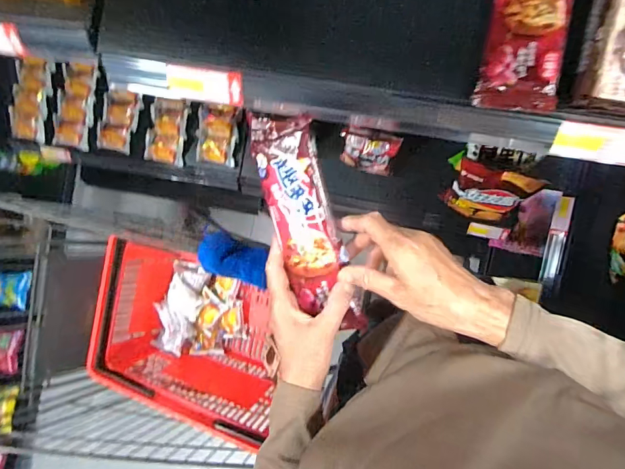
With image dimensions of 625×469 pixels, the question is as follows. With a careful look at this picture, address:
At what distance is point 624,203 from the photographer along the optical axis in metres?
0.935

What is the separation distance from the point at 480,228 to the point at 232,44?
0.687 m

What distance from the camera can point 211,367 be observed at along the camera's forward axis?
1.029 metres

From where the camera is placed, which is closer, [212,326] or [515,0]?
[515,0]

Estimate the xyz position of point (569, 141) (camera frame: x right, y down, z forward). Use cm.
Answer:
(26.8, -9.7, 44.0)

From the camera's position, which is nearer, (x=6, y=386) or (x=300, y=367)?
(x=300, y=367)

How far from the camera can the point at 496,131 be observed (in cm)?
83.1

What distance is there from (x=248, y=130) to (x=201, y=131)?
5.14 inches

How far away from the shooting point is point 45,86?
1.127 meters

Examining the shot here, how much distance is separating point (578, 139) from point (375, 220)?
23.6 centimetres

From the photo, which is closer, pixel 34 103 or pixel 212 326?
pixel 212 326

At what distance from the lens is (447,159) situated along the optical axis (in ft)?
3.340

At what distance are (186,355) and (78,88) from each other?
73.9 centimetres

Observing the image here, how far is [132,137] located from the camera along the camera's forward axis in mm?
1089

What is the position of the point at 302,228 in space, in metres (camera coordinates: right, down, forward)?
(-0.010, -0.006, 0.435)

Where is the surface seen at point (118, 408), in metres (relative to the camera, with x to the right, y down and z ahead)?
(-0.425, 0.382, 0.923)

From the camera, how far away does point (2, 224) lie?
1.382 meters

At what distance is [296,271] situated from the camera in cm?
44.2

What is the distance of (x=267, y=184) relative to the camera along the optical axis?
43.3 cm

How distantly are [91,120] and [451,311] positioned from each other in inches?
43.22

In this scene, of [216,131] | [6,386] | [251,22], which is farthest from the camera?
[216,131]

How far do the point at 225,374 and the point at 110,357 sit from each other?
0.271m

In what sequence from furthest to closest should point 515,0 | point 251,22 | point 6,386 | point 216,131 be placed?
point 216,131
point 6,386
point 251,22
point 515,0
